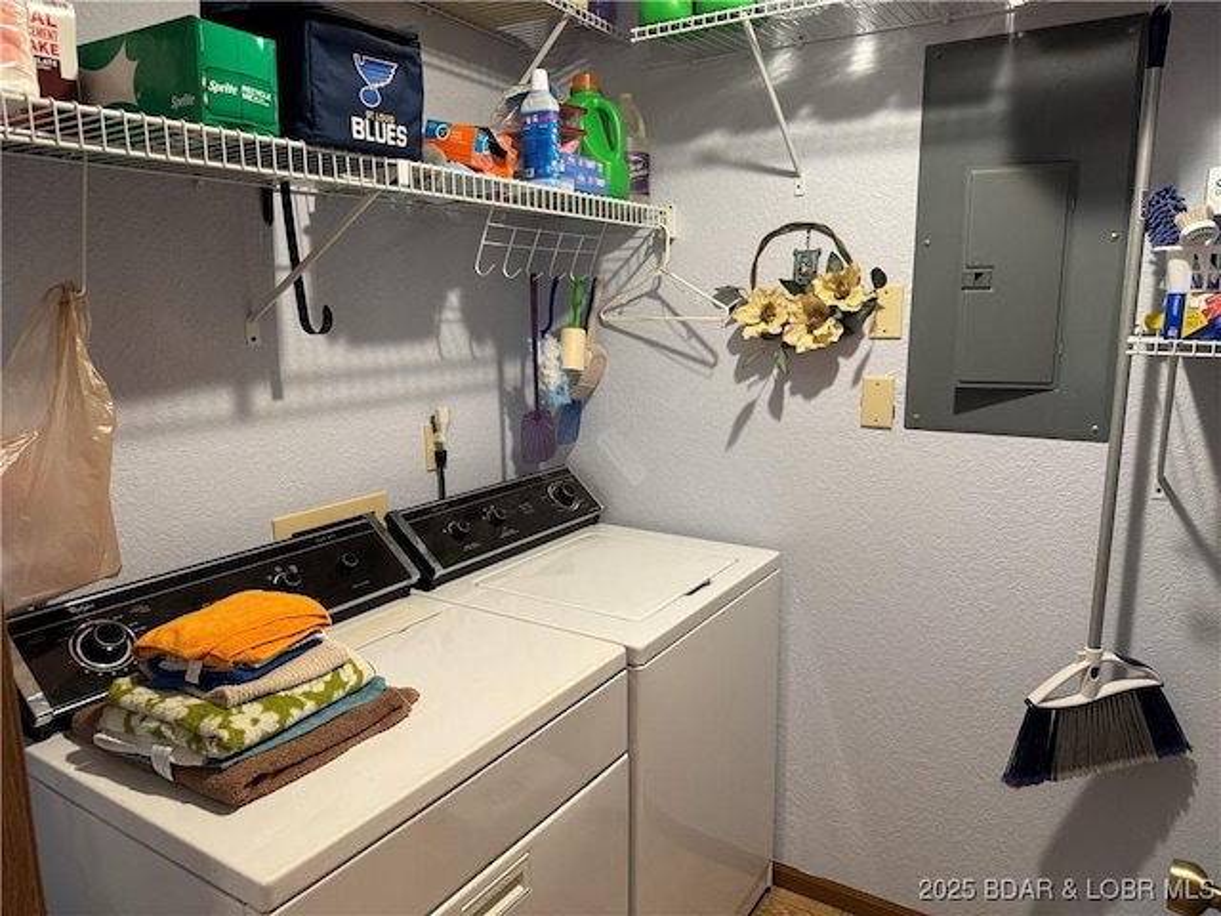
1. Let me know the depth of the washer lid near [607, 575].
A. 22.6 ft
B. 3.7 ft
C. 6.8 ft
D. 12.4 ft
C
2. Which of these is closer to the viewer: the point at [926, 672] or the green sprite box near [186, 75]?
A. the green sprite box near [186, 75]
B. the point at [926, 672]
A
3. Looking at this photo, what's the depth of the point at [596, 493]?
A. 8.4 ft
B. 5.6 ft
A
